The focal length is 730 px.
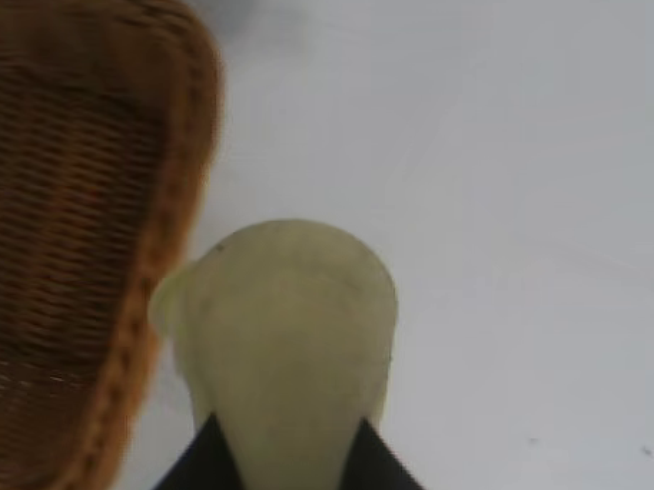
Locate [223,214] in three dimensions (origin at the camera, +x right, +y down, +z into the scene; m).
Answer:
(-0.045, -0.014, 0.320)

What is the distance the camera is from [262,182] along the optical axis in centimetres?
32.2

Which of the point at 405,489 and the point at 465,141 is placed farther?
the point at 465,141

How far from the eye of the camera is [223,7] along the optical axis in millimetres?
322

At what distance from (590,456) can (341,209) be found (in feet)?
0.481

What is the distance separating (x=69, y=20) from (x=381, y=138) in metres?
0.139

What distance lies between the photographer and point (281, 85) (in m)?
0.323

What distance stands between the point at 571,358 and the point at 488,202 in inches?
2.94

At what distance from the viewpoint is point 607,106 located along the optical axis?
1.064 feet

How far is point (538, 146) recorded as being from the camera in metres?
0.324

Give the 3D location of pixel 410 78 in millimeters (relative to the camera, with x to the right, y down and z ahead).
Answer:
(36, -73, 324)

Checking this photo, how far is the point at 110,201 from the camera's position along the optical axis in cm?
30.2

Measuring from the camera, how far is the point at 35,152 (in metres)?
0.303

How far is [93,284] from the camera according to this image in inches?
11.77

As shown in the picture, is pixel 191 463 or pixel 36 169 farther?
pixel 36 169

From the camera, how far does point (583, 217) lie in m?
0.323

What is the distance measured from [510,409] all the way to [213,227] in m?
0.149

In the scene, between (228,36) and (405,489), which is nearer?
(405,489)

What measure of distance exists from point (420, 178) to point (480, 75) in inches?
2.04

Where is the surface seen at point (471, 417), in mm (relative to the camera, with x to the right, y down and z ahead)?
(61, 74, 319)

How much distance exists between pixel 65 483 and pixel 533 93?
242mm
